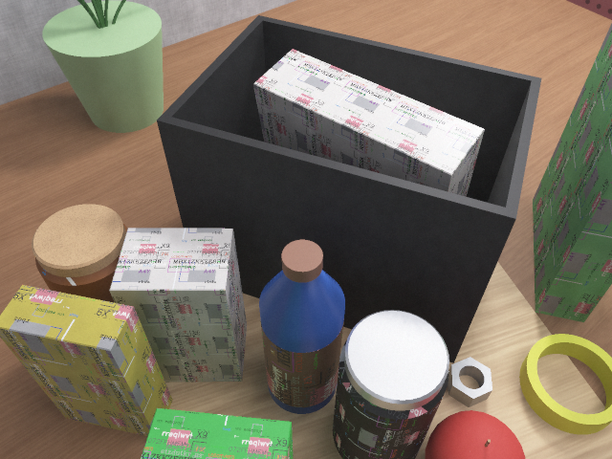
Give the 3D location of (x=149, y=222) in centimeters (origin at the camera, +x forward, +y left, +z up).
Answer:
(68.2, 19.3, 0.9)

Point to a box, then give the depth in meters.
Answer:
(185, 300), 0.434 meters

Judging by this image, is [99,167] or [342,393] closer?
[342,393]

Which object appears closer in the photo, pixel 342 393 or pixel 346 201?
pixel 342 393

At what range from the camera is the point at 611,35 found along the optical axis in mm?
517

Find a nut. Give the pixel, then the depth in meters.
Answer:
(474, 372), 0.534 meters

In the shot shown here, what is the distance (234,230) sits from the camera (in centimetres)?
53.2

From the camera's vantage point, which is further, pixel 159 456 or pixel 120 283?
pixel 120 283

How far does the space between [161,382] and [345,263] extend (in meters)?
0.196

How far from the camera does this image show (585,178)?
510 mm

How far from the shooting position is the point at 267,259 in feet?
1.791

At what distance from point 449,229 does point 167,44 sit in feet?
2.357

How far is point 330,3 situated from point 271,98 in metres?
0.663

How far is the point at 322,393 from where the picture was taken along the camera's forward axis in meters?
0.497

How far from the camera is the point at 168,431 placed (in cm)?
36.0

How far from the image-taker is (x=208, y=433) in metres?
0.359

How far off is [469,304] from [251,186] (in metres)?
0.219

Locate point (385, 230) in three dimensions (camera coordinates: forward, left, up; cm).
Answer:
(45.0, -6.7, -0.1)

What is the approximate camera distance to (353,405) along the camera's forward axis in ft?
1.299
